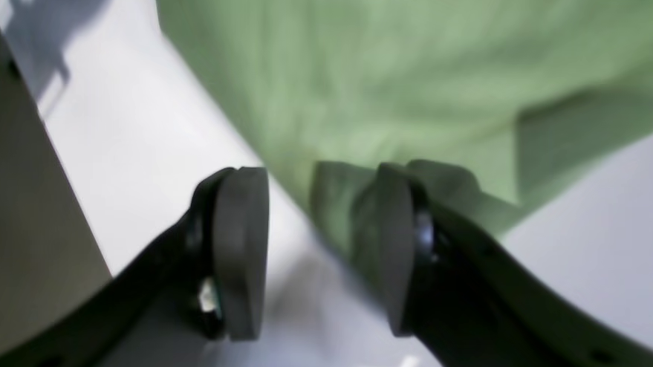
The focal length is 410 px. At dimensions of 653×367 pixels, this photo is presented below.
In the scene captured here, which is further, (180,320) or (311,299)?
(311,299)

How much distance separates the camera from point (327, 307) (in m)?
0.157

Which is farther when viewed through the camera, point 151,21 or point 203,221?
point 151,21

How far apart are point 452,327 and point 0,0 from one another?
359mm

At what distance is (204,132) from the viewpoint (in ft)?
0.645

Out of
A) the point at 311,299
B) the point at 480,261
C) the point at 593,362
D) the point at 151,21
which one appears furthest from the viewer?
the point at 151,21

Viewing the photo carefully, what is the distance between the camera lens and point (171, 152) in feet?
0.666

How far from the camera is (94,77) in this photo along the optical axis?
23.3cm

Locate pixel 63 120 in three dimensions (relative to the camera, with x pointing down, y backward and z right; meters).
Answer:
(-0.037, -0.238, -0.155)

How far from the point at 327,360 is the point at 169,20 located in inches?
7.21

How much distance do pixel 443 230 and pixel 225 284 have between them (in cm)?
4.8

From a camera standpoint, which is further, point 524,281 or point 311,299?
point 311,299

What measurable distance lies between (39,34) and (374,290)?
0.870 ft

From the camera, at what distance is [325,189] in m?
0.165

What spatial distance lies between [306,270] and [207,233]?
0.081 meters

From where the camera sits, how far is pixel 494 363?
0.065 m

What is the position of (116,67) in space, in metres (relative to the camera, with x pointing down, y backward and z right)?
(-0.064, -0.227, -0.117)

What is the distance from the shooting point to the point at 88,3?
24.4 cm

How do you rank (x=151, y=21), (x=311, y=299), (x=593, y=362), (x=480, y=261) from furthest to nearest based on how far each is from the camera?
(x=151, y=21) > (x=311, y=299) > (x=480, y=261) > (x=593, y=362)

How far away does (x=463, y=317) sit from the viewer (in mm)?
74

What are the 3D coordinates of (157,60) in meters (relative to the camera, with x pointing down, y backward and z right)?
(-0.064, -0.216, -0.089)

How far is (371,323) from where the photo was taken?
150mm

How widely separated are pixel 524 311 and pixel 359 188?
101 mm
